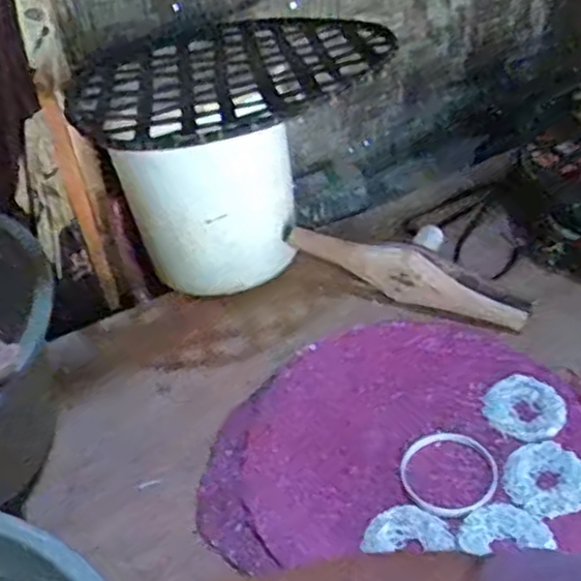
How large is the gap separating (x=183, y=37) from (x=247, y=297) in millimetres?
340

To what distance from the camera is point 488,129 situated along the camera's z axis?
134.0cm

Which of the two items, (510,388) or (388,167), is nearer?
(510,388)

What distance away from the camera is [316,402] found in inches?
31.04

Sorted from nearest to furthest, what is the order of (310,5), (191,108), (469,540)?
(469,540)
(191,108)
(310,5)

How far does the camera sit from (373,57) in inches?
30.51

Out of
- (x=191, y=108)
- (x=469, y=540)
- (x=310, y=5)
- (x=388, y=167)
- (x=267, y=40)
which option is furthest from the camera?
(x=388, y=167)

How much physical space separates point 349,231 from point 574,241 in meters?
0.340

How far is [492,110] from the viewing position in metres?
1.318

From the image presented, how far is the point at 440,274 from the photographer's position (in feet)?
2.810

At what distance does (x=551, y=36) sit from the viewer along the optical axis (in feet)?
3.939

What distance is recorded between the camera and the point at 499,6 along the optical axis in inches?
45.32

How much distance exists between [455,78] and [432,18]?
5.43 inches

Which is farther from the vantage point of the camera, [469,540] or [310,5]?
[310,5]

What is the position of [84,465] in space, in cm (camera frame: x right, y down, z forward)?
(-20.9, 17.8, 76.1)

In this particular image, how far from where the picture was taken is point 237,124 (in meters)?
0.677

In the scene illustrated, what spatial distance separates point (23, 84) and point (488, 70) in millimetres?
788

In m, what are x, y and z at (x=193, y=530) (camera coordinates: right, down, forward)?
(-0.091, 0.226, 0.697)

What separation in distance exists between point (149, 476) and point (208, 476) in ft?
0.198

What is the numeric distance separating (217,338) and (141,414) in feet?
0.428

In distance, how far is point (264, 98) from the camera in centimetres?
74.7

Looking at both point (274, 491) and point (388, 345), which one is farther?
point (388, 345)

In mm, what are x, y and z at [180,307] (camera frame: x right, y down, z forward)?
(-138, 22, 940)
